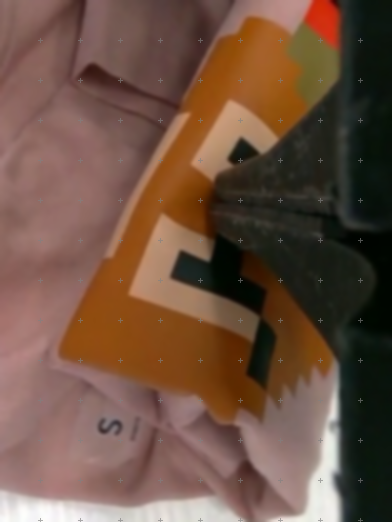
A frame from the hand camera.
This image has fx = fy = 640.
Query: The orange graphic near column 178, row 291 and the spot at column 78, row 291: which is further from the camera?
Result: The spot at column 78, row 291.
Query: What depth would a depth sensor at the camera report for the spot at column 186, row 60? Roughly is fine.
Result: 8 inches.
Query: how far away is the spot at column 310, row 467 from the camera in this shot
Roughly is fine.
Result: 6 inches.
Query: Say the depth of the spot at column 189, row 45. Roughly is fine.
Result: 8 inches.
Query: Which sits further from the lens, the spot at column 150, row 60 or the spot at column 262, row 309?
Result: The spot at column 150, row 60.
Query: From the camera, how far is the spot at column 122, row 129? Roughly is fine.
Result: 8 inches.
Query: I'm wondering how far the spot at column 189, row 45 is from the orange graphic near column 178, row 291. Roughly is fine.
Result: 4 inches.
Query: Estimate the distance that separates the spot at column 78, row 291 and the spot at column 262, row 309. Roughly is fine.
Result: 2 inches.
